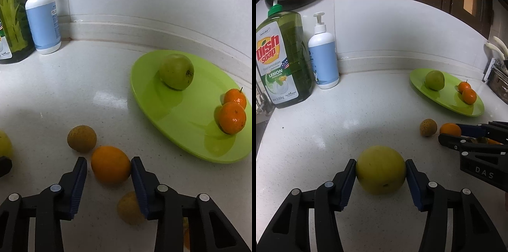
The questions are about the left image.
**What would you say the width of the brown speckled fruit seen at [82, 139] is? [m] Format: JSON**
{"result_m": 0.03}

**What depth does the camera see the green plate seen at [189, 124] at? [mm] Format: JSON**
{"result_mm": 158}

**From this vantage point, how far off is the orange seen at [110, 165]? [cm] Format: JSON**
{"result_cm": 11}

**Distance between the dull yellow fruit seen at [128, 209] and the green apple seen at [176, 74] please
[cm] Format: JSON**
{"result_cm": 16}

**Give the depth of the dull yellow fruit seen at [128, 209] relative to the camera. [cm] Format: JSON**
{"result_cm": 10}

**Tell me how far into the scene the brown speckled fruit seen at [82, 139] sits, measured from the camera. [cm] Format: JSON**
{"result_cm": 13}

